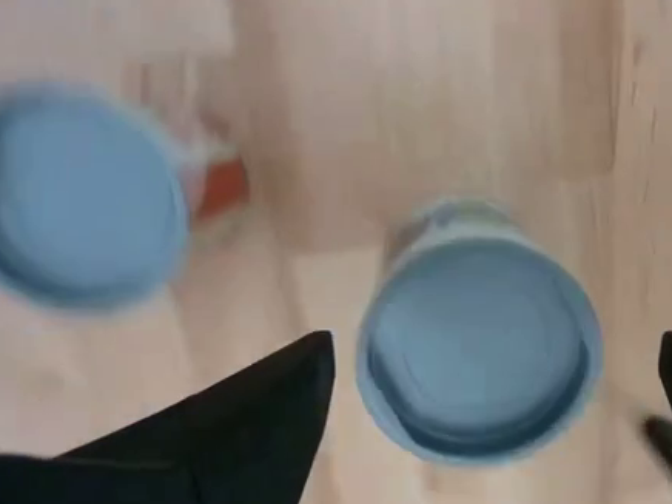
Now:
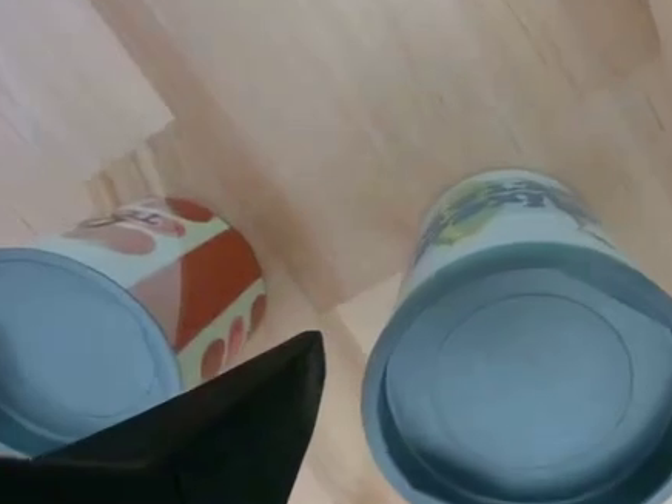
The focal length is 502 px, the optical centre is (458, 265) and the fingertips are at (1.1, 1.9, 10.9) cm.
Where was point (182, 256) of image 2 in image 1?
[209, 164]
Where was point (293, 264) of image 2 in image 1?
[278, 208]
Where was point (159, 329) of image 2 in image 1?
[184, 210]
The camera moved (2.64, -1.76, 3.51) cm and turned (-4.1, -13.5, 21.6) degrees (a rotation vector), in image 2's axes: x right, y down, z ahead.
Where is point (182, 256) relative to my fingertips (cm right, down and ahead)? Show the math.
In image 1: (209, 164)
Lens distortion: small
Without the rotation = (209, 164) rotated by (4.1, 13.5, -21.6) degrees = (315, 208)
Shift in x = 315 − 182 = 133 px
Pixels from centre = 315 − 458 = -143 px
Depth = (focal length × move right − pixels from centre × move ahead) / shift = (502 × 2.64 − (-143) × 3.51) / 133 = (1325.28 − (-501.93)) / 133 = 1827.21 / 133 = 13.7 cm
Right of the camera = (x − centre x) × depth / focal length = (182 − 458) × 13.7 / 502 = -7.5 cm
Down from the camera = (y − centre y) × depth / focal length = (256 − 265) × 13.7 / 502 = -0.2 cm
From the fingertips = (right, down, depth) − fingertips = (-7.5, -0.2, 13.7) − (1.1, 1.9, 10.9) = (-8.6, -2.1, 2.8) cm
Would the fingertips close on that exact spot? no
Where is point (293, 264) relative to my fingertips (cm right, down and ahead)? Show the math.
In image 1: (278, 208)
Lens distortion: small
Without the rotation = (278, 208) rotated by (4.1, 13.5, -21.6) degrees = (386, 222)
Shift in x = 386 − 293 = 93 px
Pixels from centre = 386 − 458 = -72 px
Depth = (focal length × move right − pixels from centre × move ahead) / shift = (502 × 2.64 − (-72) × 3.51) / 93 = (1325.28 − (-252.72)) / 93 = 1578 / 93 = 17.0 cm
Right of the camera = (x − centre x) × depth / focal length = (293 − 458) × 17.0 / 502 = -5.6 cm
Down from the camera = (y − centre y) × depth / focal length = (264 − 265) × 17.0 / 502 = 0.0 cm
From the fingertips = (right, down, depth) − fingertips = (-5.6, 0.0, 17.0) − (1.1, 1.9, 10.9) = (-6.7, -1.9, 6.1) cm
Would the fingertips close on that exact spot? no
